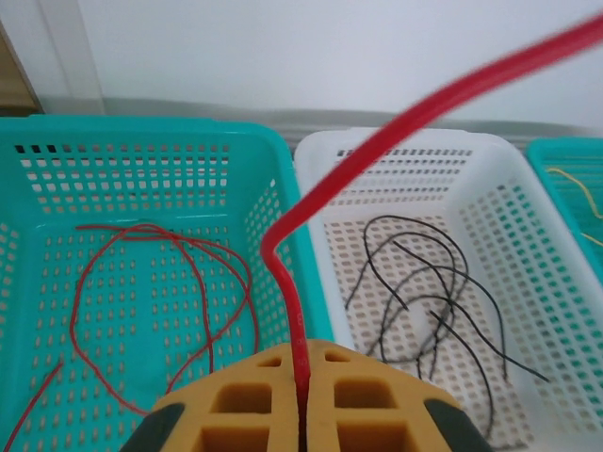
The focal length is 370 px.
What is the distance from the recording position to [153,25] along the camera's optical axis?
1.111 feet

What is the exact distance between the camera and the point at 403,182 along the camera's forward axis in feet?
1.377

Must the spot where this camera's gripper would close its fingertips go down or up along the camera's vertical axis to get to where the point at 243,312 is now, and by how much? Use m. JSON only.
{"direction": "down", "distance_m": 0.049}

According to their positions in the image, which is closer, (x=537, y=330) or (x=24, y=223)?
(x=24, y=223)

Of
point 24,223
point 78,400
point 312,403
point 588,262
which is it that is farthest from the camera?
point 588,262

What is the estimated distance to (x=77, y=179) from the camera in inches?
12.52

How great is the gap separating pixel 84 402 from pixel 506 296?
0.417 metres

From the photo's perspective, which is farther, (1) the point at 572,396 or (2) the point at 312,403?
(1) the point at 572,396

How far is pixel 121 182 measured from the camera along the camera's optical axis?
33.3 centimetres

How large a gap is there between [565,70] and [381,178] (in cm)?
30.9

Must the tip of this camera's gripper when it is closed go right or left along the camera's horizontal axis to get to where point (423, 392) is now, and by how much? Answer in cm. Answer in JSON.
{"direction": "right", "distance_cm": 2.2}

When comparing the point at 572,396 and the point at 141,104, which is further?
the point at 141,104

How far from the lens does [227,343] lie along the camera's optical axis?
0.330m

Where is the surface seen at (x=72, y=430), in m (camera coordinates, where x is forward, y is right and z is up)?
(0.273, -0.170, -0.156)

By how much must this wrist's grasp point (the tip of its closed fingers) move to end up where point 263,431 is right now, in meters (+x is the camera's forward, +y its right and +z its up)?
(-0.036, -0.006, 0.001)

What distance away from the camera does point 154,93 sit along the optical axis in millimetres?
409

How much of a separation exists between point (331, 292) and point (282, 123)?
0.286 m

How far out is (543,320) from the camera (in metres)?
0.367

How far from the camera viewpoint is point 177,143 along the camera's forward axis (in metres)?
0.316

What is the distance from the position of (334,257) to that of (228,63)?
0.236 metres

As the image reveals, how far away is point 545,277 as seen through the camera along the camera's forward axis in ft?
1.210

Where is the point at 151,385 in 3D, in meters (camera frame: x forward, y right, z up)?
(0.300, -0.121, -0.133)

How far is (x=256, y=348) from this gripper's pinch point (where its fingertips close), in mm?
253

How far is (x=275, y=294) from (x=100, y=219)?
186 millimetres

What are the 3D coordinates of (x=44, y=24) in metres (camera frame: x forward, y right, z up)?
(0.320, -0.223, 0.175)

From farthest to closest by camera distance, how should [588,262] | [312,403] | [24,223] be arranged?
1. [588,262]
2. [24,223]
3. [312,403]

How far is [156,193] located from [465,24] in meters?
0.368
